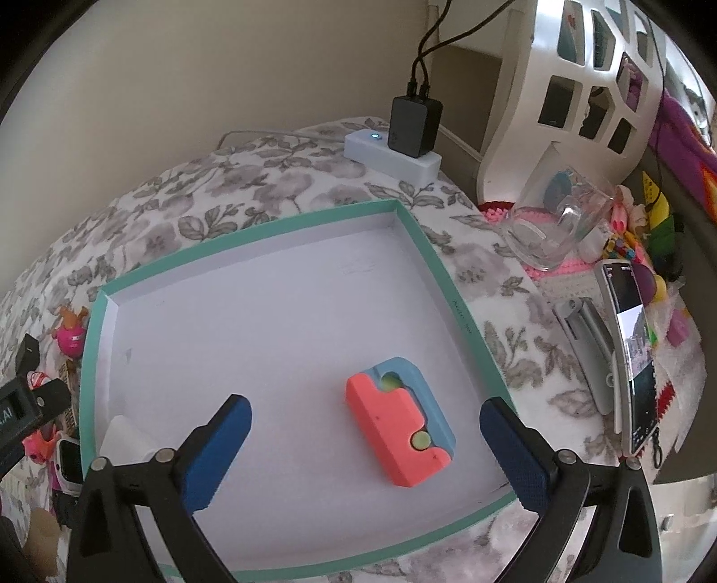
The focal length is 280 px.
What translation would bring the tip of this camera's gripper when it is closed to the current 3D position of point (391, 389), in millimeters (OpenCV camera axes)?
(15, 5, 20)

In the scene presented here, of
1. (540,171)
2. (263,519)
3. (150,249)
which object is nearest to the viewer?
(263,519)

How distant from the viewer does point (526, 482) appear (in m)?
0.062

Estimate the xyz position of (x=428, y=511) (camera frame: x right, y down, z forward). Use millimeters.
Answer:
(38, 115, 130)

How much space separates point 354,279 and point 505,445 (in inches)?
6.29

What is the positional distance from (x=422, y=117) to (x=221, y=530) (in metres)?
0.376

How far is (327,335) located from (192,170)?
35.1cm

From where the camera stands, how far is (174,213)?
0.259m

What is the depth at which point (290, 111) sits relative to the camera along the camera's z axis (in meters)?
0.360

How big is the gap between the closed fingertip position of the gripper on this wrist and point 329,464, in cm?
5.6

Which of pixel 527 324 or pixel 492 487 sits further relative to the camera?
pixel 527 324

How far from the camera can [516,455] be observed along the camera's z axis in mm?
71

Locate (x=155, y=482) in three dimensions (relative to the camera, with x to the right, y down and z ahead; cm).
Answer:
(-5.6, 4.4, 4.8)

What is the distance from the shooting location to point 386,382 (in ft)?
0.499

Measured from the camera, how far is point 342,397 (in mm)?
165

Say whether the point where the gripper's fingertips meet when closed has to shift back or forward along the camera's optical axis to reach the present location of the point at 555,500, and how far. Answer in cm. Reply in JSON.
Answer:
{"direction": "back", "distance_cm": 8.5}

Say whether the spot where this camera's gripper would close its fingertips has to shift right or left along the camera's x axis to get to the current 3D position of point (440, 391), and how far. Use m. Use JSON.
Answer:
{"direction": "right", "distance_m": 0.048}

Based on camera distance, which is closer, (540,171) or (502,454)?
(502,454)

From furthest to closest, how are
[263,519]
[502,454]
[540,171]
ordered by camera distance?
[540,171] > [263,519] > [502,454]

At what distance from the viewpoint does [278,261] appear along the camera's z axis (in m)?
0.217

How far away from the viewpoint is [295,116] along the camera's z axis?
1.215 feet

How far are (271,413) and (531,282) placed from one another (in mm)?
240

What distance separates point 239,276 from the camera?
0.686 feet

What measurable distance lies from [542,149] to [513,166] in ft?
0.168

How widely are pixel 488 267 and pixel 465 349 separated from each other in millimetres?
92

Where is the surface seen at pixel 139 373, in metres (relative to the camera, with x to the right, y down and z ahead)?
(-0.179, 0.046, 0.163)

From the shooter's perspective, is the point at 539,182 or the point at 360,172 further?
the point at 360,172
